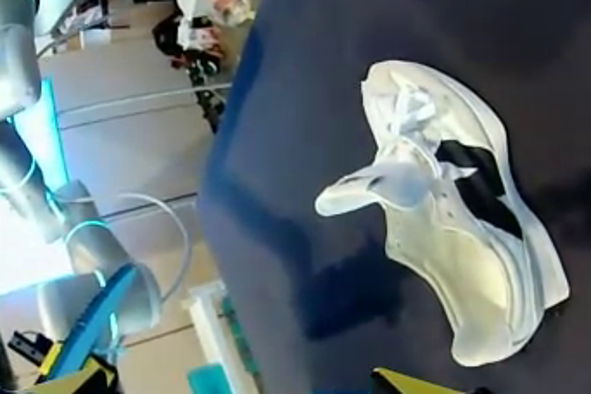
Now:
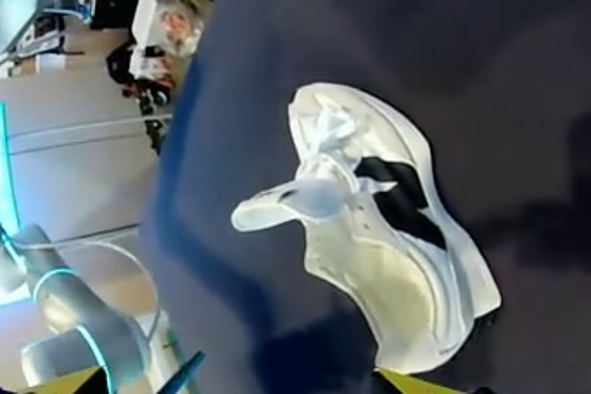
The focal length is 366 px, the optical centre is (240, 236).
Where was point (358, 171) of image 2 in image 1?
[438, 156]
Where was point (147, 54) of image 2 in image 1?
[195, 25]
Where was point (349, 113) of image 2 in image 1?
[428, 94]
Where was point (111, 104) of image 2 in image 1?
[161, 76]
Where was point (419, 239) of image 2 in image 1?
[498, 228]
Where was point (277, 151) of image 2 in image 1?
[350, 130]
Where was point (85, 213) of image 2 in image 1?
[139, 184]
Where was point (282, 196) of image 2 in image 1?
[370, 183]
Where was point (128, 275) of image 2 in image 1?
[185, 245]
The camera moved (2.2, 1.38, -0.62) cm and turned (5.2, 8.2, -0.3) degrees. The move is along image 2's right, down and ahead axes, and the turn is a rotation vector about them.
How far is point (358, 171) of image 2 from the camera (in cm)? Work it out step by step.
Same point in image 1: (438, 156)
Lens distortion: too large to triangulate
Depth by eye ≈ 28.4 cm
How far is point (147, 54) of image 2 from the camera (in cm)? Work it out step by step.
Same point in image 1: (195, 25)
Lens distortion: too large to triangulate
Depth by eye ≈ 241.3 cm
